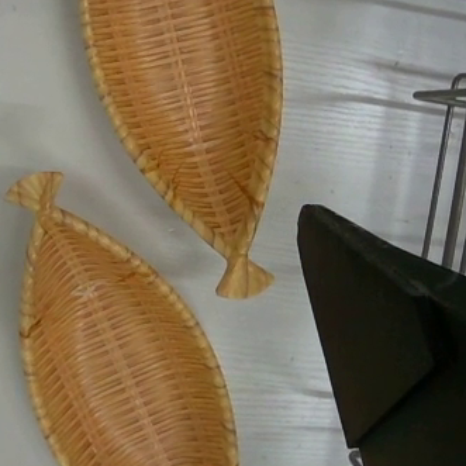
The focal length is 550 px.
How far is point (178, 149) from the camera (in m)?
0.322
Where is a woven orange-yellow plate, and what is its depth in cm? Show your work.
Position in the image: (179, 21)
Edges: (94, 70), (278, 36)
Size in the image = sqrt((278 - 94)**2 + (70 - 36)**2) = 187 px
Physical size ~ 10.4 cm
Depth = focal length * physical size / size in the image = 550 * 10.4 / 187 = 30.6 cm
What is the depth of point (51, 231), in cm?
28.9
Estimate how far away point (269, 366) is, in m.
0.354
